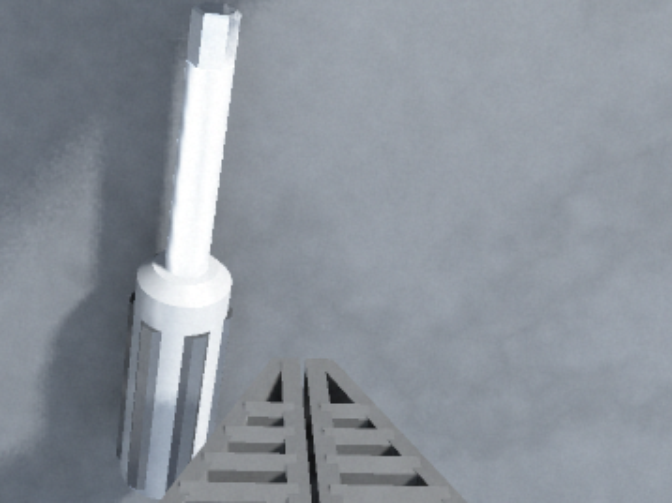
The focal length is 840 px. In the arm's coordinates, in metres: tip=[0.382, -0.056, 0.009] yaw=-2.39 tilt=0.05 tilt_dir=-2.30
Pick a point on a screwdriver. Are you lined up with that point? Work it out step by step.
Screwdriver: pixel (183, 282)
Where the gripper would land: (286, 272)
Offset right in the picture: about -0.022 m
Offset up in the picture: about 0.009 m
Picture right, in the arm's axes = (cos(yaw), sin(yaw)) = (cos(-2.39), sin(-2.39)) = (-0.731, -0.683)
Picture up, in the arm's axes = (-sin(yaw), cos(yaw)) = (0.683, -0.731)
Move = offset right * picture right + offset up * picture up = -0.022 * (-0.731, -0.683) + 0.009 * (0.683, -0.731) = (0.022, 0.008) m
New position = tip + move = (0.382, -0.056) + (0.022, 0.008) = (0.404, -0.048) m
Distance to move = sqrt(0.022^2 + 0.008^2) = 0.023 m
Lined up (within 0.02 m)? 0.023 >= 0.02, so no
